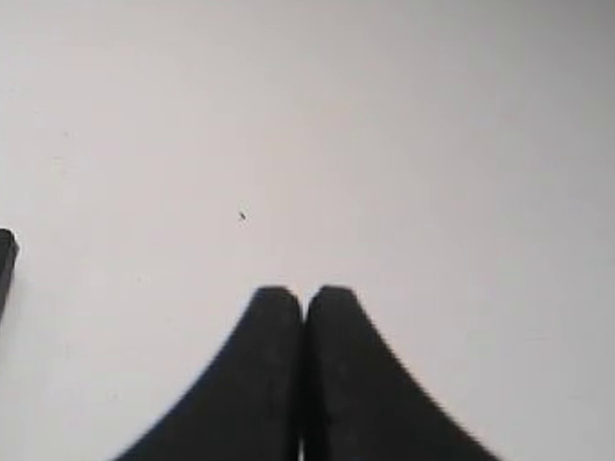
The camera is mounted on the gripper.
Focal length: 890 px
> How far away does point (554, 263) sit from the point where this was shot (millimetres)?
410 millimetres.
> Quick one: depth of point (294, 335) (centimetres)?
The camera is 10 centimetres from point (294, 335).
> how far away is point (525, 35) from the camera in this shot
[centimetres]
I'd say 59 centimetres.
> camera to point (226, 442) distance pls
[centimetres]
Estimated at 8 centimetres.
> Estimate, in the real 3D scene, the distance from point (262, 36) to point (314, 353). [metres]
Around 0.51 metres.
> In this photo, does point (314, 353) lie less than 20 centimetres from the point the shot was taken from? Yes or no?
yes
